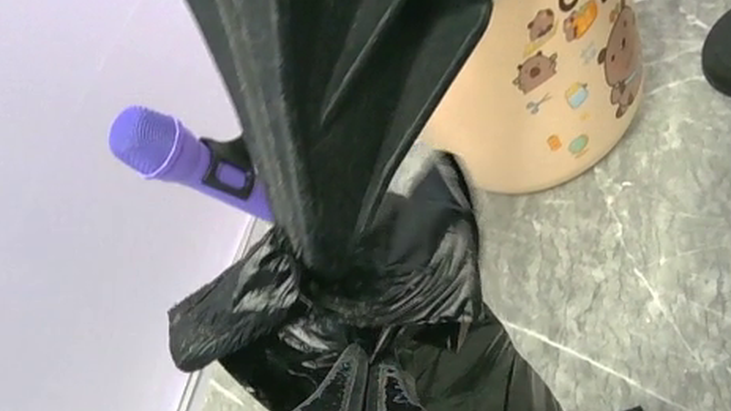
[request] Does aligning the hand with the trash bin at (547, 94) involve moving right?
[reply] Yes.
